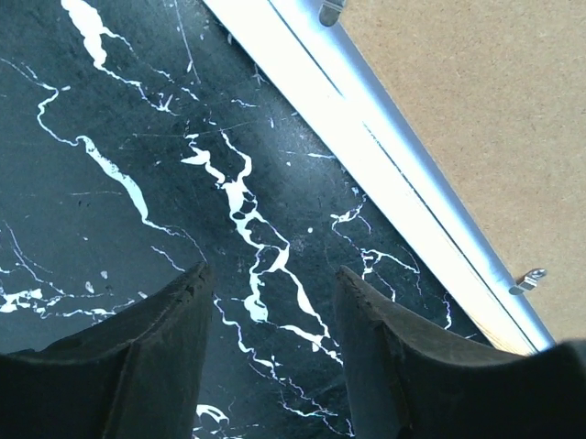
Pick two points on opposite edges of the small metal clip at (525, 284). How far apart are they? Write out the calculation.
Physical size ≈ 2.1 cm
Edge pixels: (514, 295), (543, 269)
Size in the image = √((543 - 514)² + (295 - 269)²) = 39 px
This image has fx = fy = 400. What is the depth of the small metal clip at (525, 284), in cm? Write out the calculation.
Depth = focal length × physical size / size in the image = 400 × 2.1 / 39 = 21.5 cm
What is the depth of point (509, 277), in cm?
22.5
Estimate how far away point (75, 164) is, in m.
0.183
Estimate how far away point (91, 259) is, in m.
0.205
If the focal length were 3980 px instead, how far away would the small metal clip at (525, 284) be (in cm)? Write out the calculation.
Depth = focal length × physical size / size in the image = 3980 × 2.1 / 39 = 214.3 cm
